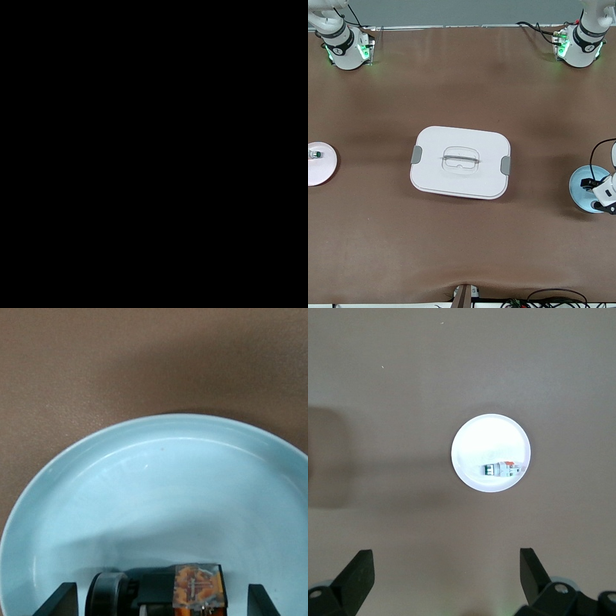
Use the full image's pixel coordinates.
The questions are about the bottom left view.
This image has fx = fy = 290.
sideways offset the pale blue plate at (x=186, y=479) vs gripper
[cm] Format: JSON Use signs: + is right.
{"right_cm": 1.3}
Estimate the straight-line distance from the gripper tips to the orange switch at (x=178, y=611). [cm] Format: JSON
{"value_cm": 3.5}
